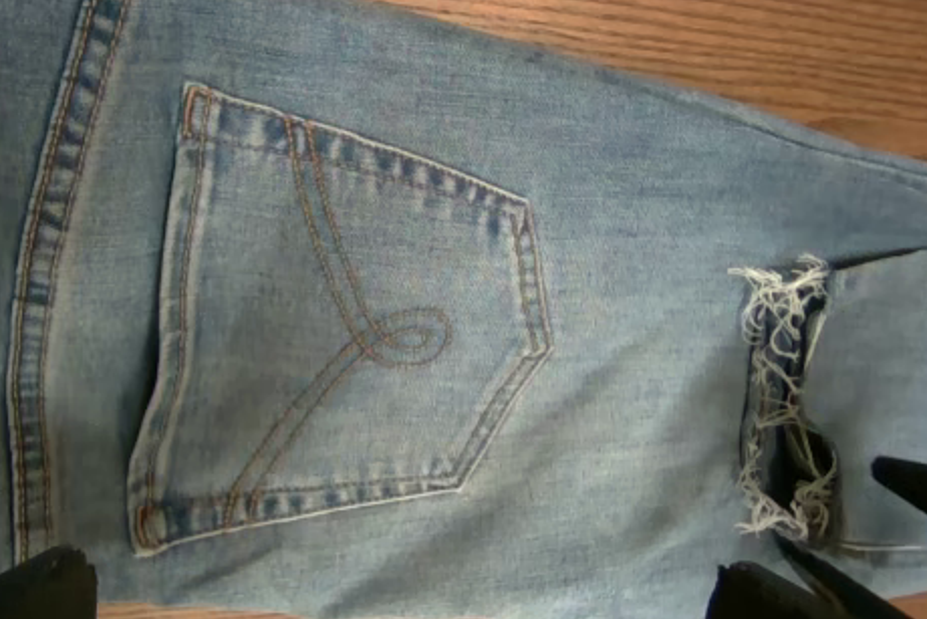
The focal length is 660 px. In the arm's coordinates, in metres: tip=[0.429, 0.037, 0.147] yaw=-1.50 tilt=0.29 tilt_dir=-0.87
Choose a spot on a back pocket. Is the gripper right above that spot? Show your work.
Back pocket: pixel (335, 333)
Going straight down, the gripper lands at: (308, 342)
Gap right in the image ~ 0.010 m
Gap up in the image ~ 0.002 m
Image right, in the arm's axes = (cos(yaw), sin(yaw)) = (cos(-1.50), sin(-1.50)) = (0.071, -0.997)
Image up, in the arm's axes = (-sin(yaw), cos(yaw)) = (0.997, 0.071)
Move = gap right * image right + gap up * image up = 0.010 * (0.071, -0.997) + 0.002 * (0.997, 0.071) = (0.003, -0.010) m
New position = tip + move = (0.429, 0.037) + (0.003, -0.010) = (0.432, 0.027) m
Distance to move = sqrt(0.003**2 + (-0.010)**2) = 0.010 m
Lined up (within 0.02 m)? 0.010 < 0.02, so yes
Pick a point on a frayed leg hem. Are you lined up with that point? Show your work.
Frayed leg hem: pixel (778, 402)
Going straight down, the gripper lands at: (308, 342)
Gap right in the image ~ 0.211 m
Gap up in the image ~ -0.041 m
Image right, in the arm's axes = (cos(yaw), sin(yaw)) = (cos(-1.50), sin(-1.50)) = (0.071, -0.997)
Image up, in the arm's axes = (-sin(yaw), cos(yaw)) = (0.997, 0.071)
Move = gap right * image right + gap up * image up = 0.211 * (0.071, -0.997) + (-0.041) * (0.997, 0.071) = (-0.026, -0.213) m
New position = tip + move = (0.429, 0.037) + (-0.026, -0.213) = (0.403, -0.176) m
Distance to move = sqrt((-0.026)**2 + (-0.213)**2) = 0.215 m
Lined up (within 0.02 m)? 0.215 >= 0.02, so no
